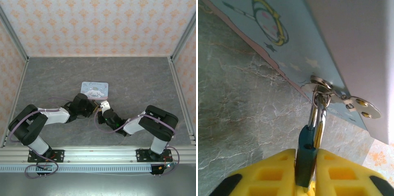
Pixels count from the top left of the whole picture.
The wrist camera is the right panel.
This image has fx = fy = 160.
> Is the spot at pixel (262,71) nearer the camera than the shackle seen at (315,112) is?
No
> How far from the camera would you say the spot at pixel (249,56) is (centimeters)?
~9.1 cm
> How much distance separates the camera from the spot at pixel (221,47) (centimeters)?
~7.8 cm
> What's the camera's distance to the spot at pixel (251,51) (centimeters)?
~9.0 cm
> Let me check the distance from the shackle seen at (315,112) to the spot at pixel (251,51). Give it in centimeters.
~4.9 cm
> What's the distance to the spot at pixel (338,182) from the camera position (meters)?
~0.058 m
